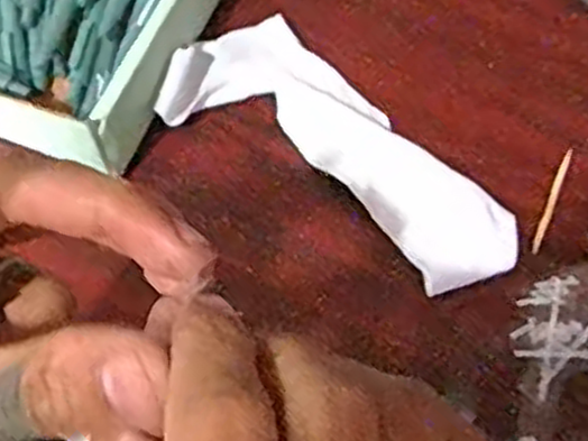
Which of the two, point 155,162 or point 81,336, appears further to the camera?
point 155,162

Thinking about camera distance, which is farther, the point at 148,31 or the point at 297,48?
the point at 297,48

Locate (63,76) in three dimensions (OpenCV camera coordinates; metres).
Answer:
(-0.115, -0.072, 0.420)

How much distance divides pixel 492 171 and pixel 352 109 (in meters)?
0.074

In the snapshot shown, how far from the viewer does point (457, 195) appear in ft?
1.315

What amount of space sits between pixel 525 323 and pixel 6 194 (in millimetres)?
263

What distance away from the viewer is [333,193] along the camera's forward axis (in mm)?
406

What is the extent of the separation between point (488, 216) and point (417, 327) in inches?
2.41

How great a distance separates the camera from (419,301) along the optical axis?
0.389 m

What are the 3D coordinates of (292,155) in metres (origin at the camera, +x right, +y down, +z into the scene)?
(-0.001, -0.032, 0.415)

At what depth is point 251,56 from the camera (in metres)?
0.431

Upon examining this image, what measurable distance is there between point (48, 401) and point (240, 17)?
31.0 centimetres

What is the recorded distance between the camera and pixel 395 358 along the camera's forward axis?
38.2 cm

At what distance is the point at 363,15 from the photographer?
1.477ft

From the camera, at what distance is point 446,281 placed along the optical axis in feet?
1.271

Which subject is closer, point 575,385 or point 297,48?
point 575,385

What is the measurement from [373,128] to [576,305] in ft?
0.406

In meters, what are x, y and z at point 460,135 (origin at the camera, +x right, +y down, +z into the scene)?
(0.083, -0.043, 0.430)

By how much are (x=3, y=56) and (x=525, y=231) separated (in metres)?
0.270

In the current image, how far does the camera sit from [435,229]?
394 millimetres

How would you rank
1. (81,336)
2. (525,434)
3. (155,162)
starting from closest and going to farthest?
(81,336), (525,434), (155,162)

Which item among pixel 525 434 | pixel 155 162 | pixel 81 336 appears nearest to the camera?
pixel 81 336

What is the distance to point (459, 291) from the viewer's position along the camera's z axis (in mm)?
391
